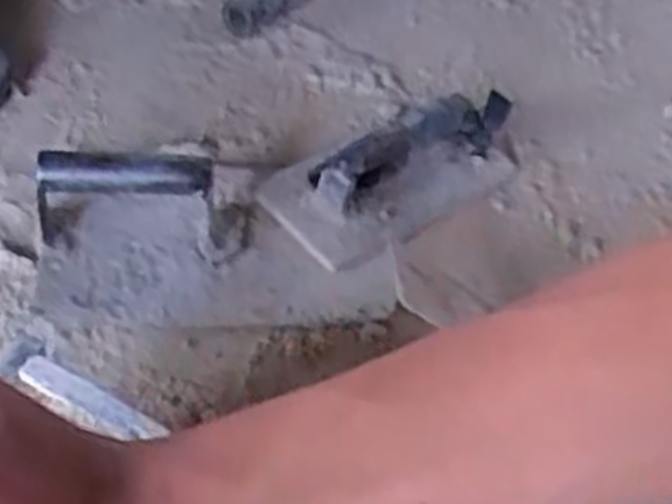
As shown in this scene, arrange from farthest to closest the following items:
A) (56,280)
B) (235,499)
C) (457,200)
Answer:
(457,200)
(56,280)
(235,499)

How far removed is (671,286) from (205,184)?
16.07 inches

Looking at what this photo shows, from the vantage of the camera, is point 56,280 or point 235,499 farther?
point 56,280

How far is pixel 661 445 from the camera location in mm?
312

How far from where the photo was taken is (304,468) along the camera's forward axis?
12.21 inches

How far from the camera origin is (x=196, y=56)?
0.852 m

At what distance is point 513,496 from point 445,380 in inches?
1.52

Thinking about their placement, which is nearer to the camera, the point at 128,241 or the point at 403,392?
the point at 403,392

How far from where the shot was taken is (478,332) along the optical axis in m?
0.327

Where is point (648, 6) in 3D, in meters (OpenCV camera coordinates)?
(0.274, -0.215, 0.971)

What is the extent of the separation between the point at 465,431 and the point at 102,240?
17.56 inches

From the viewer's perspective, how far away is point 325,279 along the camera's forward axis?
71.7 cm

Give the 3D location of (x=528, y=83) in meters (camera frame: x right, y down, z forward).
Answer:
(0.152, -0.134, 0.880)

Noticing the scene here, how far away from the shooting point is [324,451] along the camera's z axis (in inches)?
12.24

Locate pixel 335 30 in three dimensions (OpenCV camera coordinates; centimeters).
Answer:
(-0.1, -17.6, 87.8)

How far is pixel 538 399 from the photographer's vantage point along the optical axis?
0.307 m

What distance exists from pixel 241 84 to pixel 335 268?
0.187m

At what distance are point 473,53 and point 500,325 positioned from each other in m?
0.597

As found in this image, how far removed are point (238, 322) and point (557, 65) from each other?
378mm

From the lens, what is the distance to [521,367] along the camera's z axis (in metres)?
0.312

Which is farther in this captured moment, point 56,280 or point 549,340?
point 56,280

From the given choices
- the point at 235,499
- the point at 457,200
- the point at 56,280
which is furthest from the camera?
the point at 457,200

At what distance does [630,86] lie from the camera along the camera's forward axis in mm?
908
